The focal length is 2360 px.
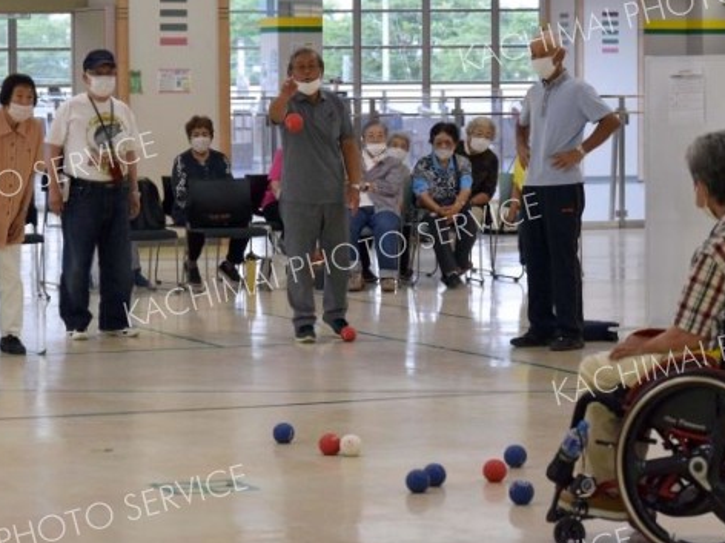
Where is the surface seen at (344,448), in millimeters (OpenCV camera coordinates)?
(-64, 645, 8566)

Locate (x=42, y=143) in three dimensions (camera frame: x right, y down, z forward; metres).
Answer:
(-1.70, -0.68, 12.50)

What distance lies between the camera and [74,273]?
1289 cm

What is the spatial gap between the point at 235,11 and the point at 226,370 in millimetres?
31618

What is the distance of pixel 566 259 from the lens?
474 inches

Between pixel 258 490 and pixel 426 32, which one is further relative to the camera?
pixel 426 32

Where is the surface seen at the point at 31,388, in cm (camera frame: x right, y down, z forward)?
(-151, 54, 1074)

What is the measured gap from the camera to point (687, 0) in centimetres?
3428

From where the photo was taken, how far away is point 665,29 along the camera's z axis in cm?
3473

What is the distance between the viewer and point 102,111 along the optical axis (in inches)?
500

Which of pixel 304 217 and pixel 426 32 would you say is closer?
pixel 304 217

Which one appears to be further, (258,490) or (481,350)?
(481,350)

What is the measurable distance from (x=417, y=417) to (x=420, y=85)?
3423 cm

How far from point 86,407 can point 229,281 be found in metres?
6.87

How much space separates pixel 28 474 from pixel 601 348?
486cm

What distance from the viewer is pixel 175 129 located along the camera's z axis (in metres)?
20.3

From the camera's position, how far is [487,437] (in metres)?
9.04

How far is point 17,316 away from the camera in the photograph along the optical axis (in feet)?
40.2

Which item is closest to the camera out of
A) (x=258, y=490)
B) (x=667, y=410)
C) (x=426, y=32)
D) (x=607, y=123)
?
(x=667, y=410)

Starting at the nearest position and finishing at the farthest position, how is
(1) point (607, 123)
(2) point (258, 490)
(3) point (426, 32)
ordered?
(2) point (258, 490) < (1) point (607, 123) < (3) point (426, 32)

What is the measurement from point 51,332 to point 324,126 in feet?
7.25

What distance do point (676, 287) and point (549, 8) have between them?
28368 millimetres

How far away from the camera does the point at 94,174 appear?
12594 millimetres
